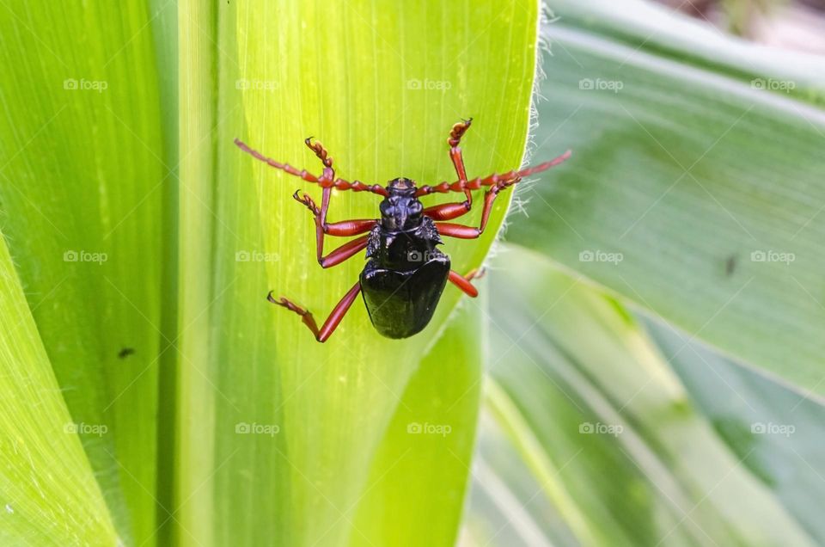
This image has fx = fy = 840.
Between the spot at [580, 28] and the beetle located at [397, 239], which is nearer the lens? beetle located at [397, 239]
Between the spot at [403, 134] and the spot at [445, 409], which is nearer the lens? spot at [403, 134]
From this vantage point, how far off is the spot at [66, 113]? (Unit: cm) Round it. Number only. 11
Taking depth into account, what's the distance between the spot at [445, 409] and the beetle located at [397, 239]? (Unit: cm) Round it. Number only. 3
